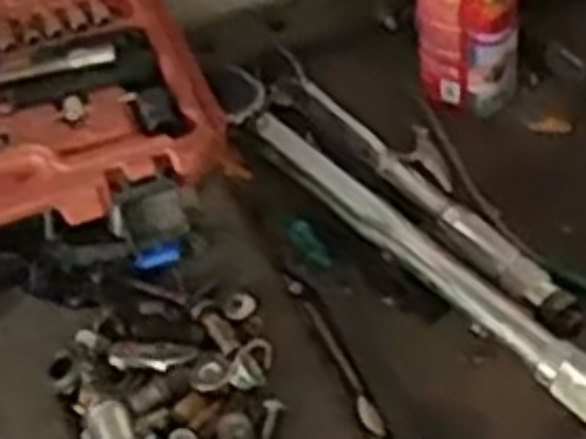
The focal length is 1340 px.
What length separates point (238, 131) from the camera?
0.889m

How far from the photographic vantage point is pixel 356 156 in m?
0.849

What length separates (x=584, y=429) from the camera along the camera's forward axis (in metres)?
0.672

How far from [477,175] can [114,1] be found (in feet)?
0.827

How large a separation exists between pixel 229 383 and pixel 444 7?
27.9 cm

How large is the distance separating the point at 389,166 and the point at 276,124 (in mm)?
85

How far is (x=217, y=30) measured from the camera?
92.5 centimetres

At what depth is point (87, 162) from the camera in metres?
0.713

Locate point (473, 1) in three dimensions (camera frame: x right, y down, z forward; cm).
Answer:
(11.0, -13.3, 81.9)

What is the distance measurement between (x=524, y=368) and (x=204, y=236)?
8.21 inches

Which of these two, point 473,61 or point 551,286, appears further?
point 473,61

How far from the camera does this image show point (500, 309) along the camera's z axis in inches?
28.39

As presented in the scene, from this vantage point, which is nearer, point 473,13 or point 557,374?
point 557,374

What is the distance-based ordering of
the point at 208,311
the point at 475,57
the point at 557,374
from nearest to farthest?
the point at 557,374 → the point at 208,311 → the point at 475,57

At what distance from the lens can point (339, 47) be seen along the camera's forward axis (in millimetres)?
935

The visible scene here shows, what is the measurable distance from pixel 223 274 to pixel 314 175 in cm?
9.2

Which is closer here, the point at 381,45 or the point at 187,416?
the point at 187,416

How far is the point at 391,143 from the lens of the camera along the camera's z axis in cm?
85.9

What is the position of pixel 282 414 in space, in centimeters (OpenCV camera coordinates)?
(-0.5, 10.3, 70.2)

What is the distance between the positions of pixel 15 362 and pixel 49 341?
2.2cm

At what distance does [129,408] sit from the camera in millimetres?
714

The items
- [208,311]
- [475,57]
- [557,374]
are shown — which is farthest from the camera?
[475,57]

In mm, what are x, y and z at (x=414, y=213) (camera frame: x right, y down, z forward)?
(72, -4, 793)
